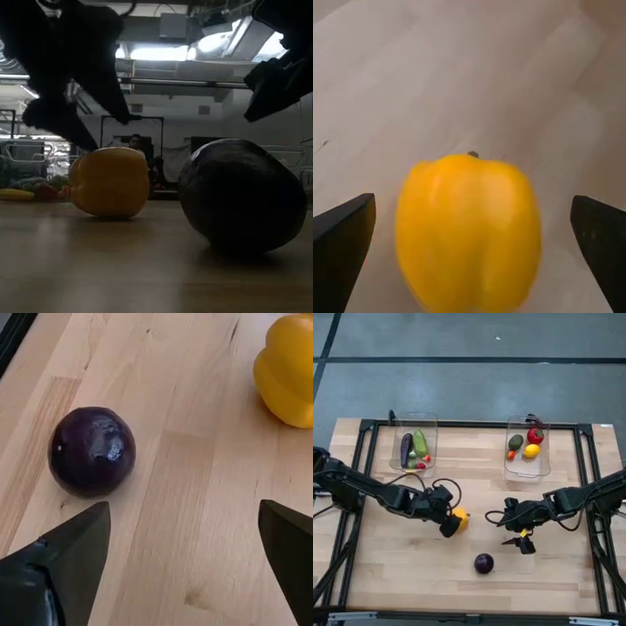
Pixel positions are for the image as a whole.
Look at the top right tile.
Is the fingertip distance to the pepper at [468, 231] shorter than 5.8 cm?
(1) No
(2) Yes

(2)

